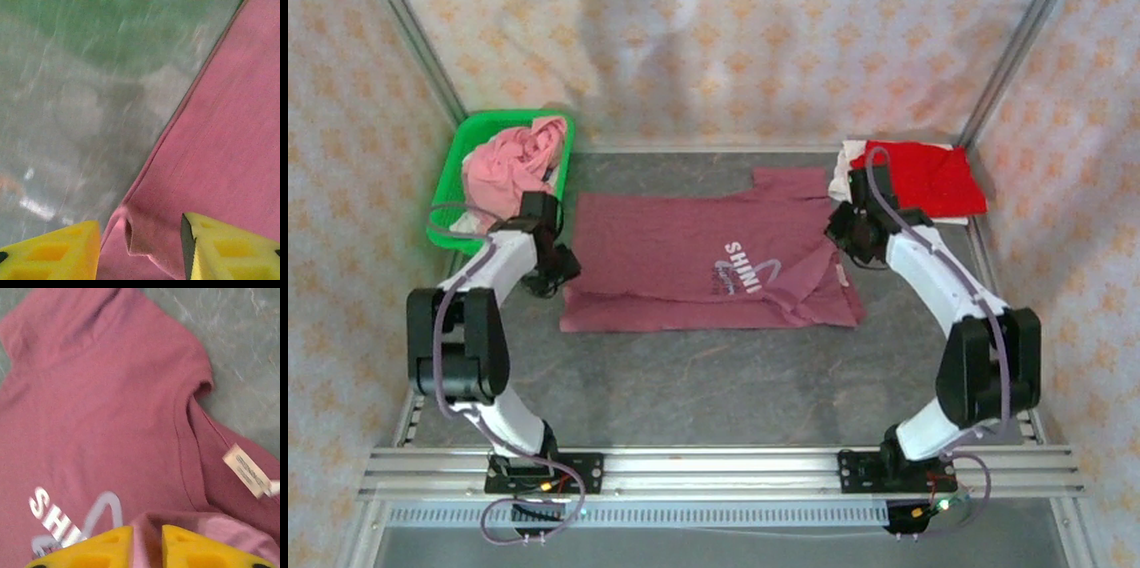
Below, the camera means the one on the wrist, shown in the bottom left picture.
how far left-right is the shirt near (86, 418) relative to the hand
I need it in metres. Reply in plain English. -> The side offset from the fingertips to the shirt near (86, 418) works out to 0.065 m left.
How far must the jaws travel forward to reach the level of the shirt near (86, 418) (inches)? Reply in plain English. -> The approach-axis offset between the TCP and the shirt near (86, 418) is 7.3 in.
